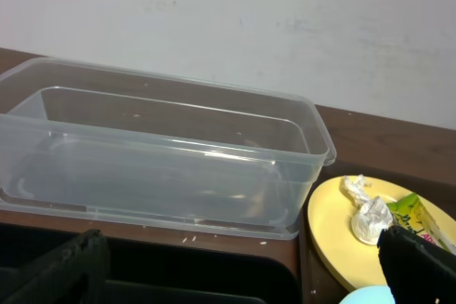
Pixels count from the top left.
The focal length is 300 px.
How far in front of the tool tip does the light blue bowl at pixel column 376, row 291 sit along the gripper's axis, ignoring sideways offset (meters)? Just the number.
=> 0.079
Looking at this frame, how far are the fingertips from the yellow plate at pixel column 349, row 257 (meters)? Just the number.
=> 0.247
The light blue bowl at pixel column 376, row 291, relative to the gripper: left side or right side?
=> right
Using the camera on my hand, how far up or down is the light blue bowl at pixel column 376, row 291 from where I point (meters)? Just the number. Count up as positive.
=> -0.129
